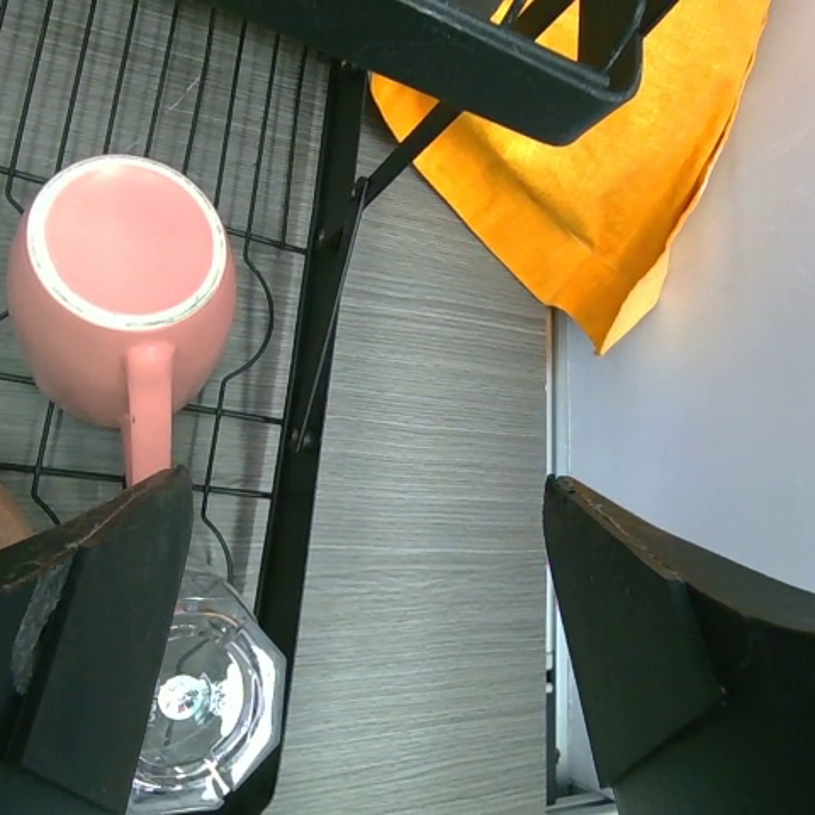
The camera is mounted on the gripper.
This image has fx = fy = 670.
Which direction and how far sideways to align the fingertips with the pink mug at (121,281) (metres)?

0.074 metres left

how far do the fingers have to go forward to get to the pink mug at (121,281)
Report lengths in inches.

2.9 inches

